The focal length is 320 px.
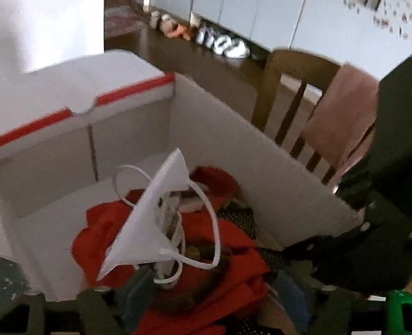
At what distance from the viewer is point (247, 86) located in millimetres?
1994

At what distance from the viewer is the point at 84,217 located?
30.8 cm

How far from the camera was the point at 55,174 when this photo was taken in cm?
29.5

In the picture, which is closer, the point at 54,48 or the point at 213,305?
the point at 213,305

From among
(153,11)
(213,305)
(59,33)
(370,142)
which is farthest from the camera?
(153,11)

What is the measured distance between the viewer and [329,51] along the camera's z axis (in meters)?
1.68

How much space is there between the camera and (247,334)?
0.20 metres

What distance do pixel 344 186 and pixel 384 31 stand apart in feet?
5.22

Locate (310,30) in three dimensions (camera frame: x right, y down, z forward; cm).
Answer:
(61.8, -83.5, 170.6)

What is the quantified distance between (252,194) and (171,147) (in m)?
0.13

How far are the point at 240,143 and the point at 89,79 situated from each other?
0.33 metres

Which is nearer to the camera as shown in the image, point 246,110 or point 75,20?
point 75,20

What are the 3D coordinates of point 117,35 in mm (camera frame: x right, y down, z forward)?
(-723, -1093, 2352)

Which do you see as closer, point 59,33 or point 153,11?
point 59,33

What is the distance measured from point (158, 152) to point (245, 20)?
198.3 cm

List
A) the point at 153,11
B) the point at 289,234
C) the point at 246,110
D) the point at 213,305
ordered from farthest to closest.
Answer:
the point at 153,11, the point at 246,110, the point at 289,234, the point at 213,305

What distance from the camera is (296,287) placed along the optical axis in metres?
0.11

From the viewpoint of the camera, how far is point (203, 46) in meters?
2.37

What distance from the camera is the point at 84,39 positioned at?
1208mm

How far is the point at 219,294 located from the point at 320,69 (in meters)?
0.59

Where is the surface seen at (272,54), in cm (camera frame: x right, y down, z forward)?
(14.9, -26.1, 67.7)

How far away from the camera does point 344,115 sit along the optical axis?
0.61 metres

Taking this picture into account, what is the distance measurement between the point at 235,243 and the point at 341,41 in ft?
5.67
